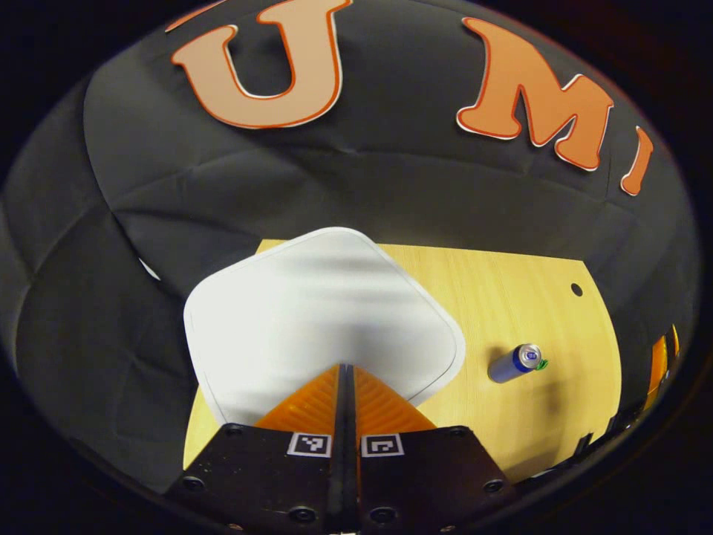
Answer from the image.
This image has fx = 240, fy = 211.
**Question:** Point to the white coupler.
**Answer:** no white coupler in this image

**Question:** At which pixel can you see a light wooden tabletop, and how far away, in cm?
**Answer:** <499, 298>, 53.3 cm

